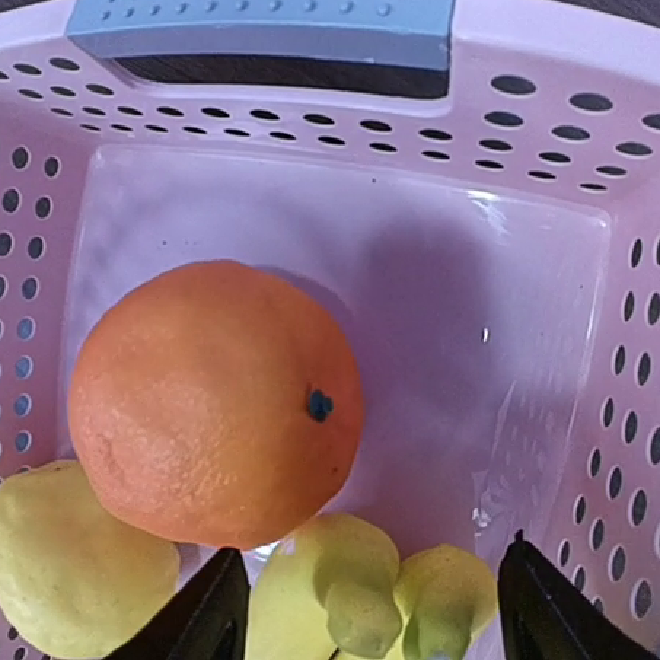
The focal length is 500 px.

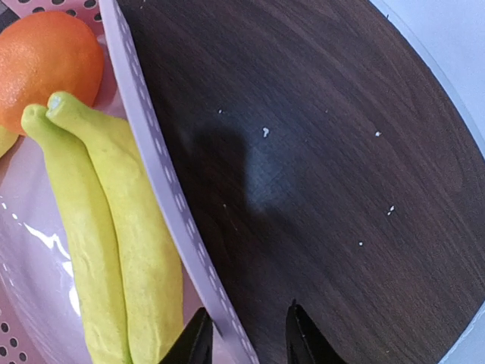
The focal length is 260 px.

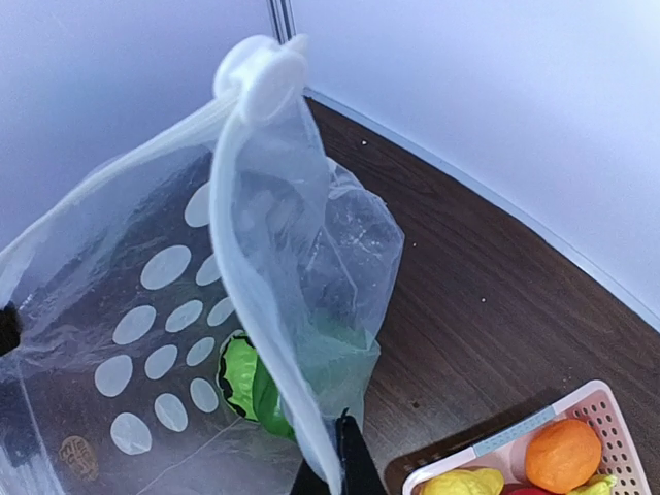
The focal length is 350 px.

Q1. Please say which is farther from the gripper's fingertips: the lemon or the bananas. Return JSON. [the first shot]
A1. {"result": "lemon"}

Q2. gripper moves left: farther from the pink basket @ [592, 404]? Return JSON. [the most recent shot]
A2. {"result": true}

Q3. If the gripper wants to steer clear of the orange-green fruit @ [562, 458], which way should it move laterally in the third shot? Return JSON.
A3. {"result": "left"}

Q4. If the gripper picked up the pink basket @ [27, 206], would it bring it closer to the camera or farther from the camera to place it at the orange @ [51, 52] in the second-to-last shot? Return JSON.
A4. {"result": "closer"}

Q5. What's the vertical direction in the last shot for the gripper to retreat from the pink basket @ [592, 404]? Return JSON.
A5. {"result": "up"}

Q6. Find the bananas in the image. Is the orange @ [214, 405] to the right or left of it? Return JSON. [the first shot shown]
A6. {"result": "left"}

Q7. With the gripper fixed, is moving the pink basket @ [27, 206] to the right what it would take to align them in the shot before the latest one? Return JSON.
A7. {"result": true}

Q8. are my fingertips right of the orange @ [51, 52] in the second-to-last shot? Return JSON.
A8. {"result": true}

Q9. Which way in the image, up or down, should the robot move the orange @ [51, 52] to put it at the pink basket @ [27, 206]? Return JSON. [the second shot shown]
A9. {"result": "down"}

